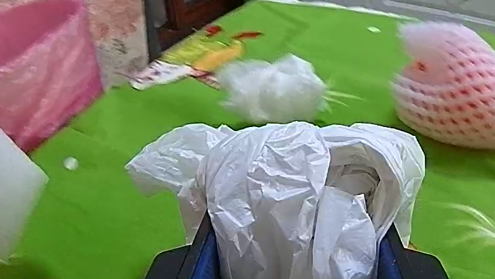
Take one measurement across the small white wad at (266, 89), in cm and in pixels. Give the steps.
Real span ~ 7.1 cm
Edges: (224, 93), (326, 85)
Apparent span = sqrt((326 - 224)**2 + (93 - 85)**2) = 102 px
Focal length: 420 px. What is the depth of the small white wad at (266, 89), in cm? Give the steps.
Distance = focal length * real span / apparent span = 420 * 7.1 / 102 = 29.2 cm
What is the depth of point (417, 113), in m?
0.26
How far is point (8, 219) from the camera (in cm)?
15.8
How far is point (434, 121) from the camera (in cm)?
25.2
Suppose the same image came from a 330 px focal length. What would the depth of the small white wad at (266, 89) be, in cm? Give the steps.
Distance = focal length * real span / apparent span = 330 * 7.1 / 102 = 23.0 cm
